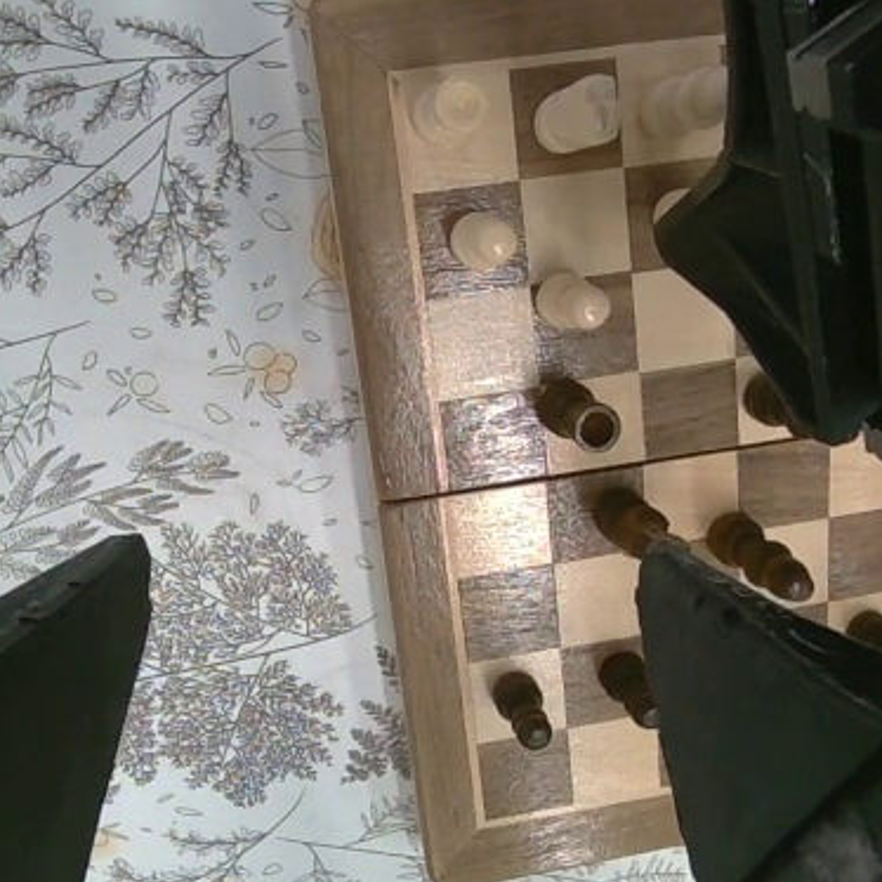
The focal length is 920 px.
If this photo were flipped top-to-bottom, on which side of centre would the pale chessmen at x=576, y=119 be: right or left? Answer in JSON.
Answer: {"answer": "right"}
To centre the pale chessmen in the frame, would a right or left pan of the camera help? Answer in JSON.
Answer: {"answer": "right"}
